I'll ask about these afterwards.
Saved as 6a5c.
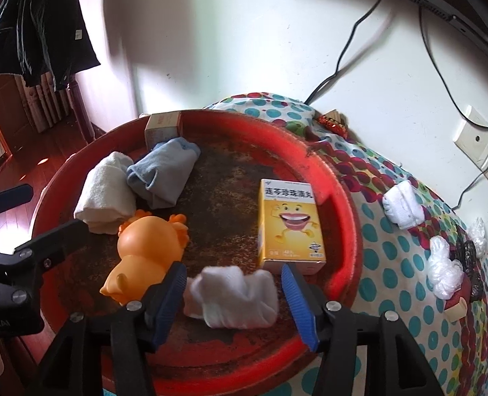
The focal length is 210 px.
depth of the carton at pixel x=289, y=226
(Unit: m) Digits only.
0.166
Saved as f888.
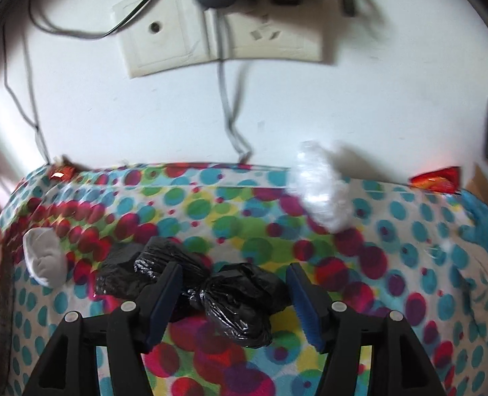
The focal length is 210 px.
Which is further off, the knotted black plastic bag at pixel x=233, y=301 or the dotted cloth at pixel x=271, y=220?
dotted cloth
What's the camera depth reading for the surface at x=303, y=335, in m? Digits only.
0.112
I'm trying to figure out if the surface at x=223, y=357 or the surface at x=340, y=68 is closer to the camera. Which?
surface at x=223, y=357
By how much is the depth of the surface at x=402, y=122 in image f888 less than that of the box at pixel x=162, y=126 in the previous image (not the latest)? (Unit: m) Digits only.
0.076
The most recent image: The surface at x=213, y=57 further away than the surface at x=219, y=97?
No
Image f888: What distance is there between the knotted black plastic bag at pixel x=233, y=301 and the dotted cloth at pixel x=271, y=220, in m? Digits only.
0.099
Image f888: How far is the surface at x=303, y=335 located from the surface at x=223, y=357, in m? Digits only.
0.055
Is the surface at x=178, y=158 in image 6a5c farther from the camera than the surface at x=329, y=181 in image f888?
Yes
